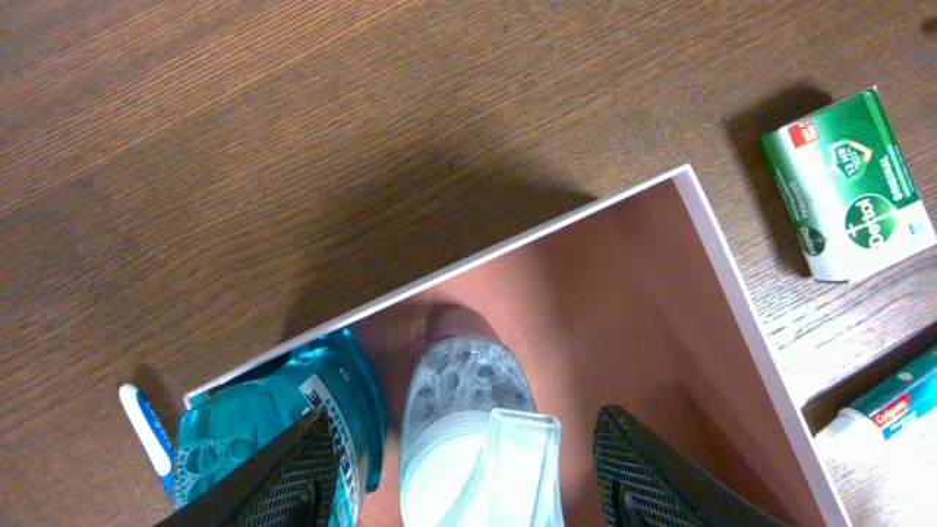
Input: Taking x to grow rightward, would the offset dx = x_centre - x_object for the teal bottle at (251, 431) be positive or negative?
Output: positive
Input: Gripper yanks the teal bottle at (251, 431) sideways, camera view: which way does it go, right or left?
Output: right
Input: Going to the blue-and-white stick at (147, 431) and then back again, does the gripper move rightward first, in the camera's view?
Output: no
